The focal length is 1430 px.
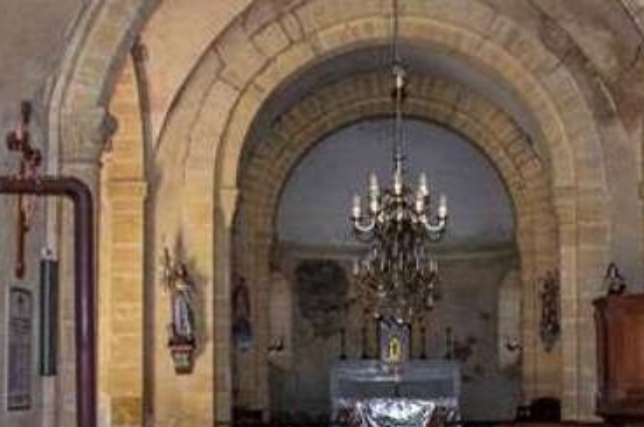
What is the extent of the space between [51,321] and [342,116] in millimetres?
11167

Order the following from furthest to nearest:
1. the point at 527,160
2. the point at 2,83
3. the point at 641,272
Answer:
the point at 527,160 > the point at 641,272 > the point at 2,83

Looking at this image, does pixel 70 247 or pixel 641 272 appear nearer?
pixel 70 247

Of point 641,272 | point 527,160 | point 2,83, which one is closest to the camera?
point 2,83

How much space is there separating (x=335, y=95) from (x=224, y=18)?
595cm

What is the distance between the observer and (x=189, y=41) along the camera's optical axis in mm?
16526

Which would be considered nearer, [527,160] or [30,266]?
[30,266]

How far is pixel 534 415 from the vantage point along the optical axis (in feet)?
62.3

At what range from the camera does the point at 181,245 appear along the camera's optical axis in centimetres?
1811

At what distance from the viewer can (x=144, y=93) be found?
16758 mm

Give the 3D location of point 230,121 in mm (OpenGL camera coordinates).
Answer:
(-1151, 1154, -18245)

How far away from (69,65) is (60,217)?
124 centimetres

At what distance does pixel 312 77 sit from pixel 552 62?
4674 mm

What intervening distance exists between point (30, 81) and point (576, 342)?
8.60 m

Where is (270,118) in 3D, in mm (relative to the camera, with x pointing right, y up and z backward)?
(-753, 1399, -21252)

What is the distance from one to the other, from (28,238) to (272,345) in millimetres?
12746

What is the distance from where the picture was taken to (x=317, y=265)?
24992 mm

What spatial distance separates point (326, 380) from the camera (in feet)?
81.3

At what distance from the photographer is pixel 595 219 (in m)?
17.4

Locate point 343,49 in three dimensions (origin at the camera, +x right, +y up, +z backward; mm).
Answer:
(282, 2072, -18298)

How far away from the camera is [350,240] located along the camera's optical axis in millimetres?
25128

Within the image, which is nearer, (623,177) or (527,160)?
(623,177)

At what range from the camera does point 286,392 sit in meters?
24.6
